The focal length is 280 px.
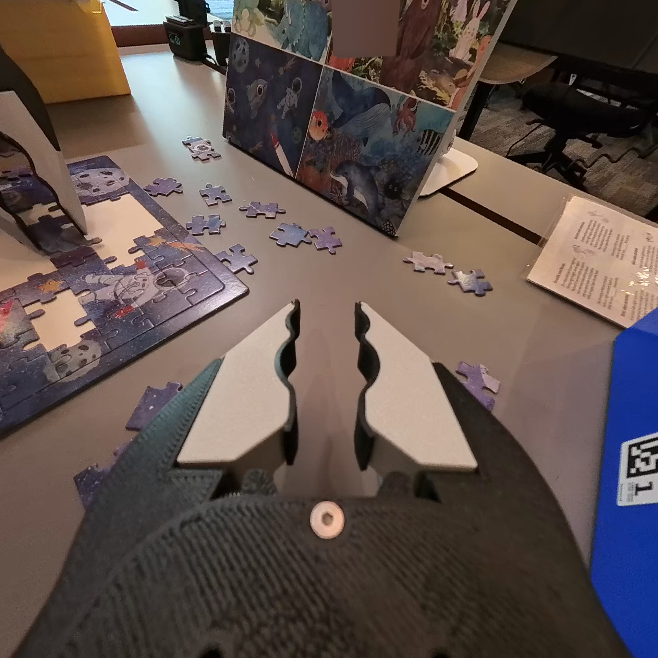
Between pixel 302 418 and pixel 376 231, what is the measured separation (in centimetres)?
21.6

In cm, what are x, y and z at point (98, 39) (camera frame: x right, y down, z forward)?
(-33.3, -41.9, 40.0)

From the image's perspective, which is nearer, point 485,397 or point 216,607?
point 216,607

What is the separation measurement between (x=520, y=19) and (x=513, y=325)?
0.772 feet

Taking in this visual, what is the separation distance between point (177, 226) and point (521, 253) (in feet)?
1.190

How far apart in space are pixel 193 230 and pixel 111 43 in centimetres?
39.8

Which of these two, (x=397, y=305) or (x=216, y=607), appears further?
(x=397, y=305)

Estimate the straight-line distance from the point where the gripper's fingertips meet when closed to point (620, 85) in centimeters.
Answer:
178.7

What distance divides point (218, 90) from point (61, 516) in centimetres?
65.5

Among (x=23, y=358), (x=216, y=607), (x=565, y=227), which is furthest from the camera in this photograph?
(x=565, y=227)

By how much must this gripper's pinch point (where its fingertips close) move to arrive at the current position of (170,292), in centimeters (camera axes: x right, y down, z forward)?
(-13.3, -1.6, 7.9)

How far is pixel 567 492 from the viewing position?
16.7 centimetres

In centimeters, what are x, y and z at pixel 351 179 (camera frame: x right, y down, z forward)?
(2.5, -16.3, 30.1)

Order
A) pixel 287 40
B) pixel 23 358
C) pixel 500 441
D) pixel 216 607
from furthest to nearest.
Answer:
pixel 287 40
pixel 23 358
pixel 500 441
pixel 216 607

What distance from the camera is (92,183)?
1.019ft

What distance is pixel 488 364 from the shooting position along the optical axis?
214mm

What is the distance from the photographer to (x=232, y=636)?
0.124 feet

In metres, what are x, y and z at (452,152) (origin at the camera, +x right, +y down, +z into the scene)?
(0.189, -0.270, 0.422)

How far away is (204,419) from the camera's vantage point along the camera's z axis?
0.073 meters

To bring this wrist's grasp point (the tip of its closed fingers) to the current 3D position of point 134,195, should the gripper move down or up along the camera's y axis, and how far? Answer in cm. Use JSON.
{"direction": "up", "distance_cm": 13.3}

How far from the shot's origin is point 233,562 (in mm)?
45

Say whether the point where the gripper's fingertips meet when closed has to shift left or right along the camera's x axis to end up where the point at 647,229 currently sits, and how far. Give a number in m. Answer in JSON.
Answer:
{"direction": "right", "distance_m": 0.393}

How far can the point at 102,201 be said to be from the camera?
0.967ft

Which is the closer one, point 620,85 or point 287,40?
point 287,40

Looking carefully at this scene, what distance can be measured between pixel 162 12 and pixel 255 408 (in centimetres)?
114.8

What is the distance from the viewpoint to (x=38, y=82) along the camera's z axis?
396mm

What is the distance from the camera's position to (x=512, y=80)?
0.231m
